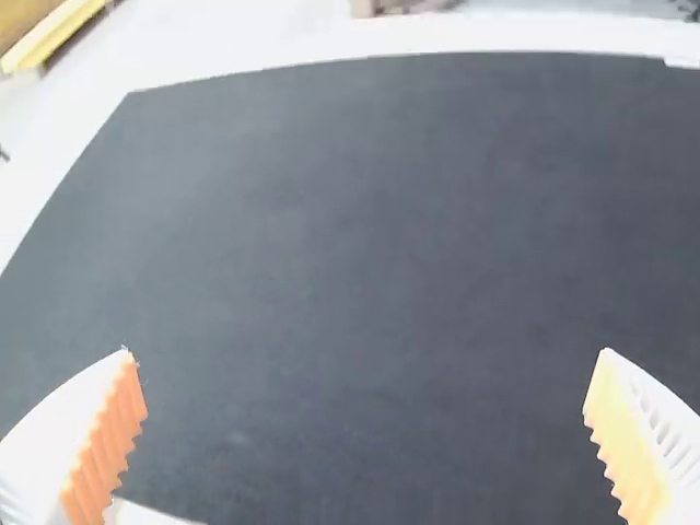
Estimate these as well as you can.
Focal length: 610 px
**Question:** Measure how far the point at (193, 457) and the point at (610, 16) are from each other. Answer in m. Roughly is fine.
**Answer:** 0.95 metres.

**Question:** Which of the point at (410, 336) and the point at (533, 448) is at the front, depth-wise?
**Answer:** The point at (533, 448).

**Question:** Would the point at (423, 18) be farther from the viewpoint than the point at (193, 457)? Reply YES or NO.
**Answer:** YES.

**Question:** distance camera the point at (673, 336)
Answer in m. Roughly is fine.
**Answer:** 0.46 metres.

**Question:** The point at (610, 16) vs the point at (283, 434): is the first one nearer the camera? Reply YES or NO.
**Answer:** NO.

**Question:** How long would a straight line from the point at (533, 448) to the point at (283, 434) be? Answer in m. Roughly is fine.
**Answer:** 0.21 metres.

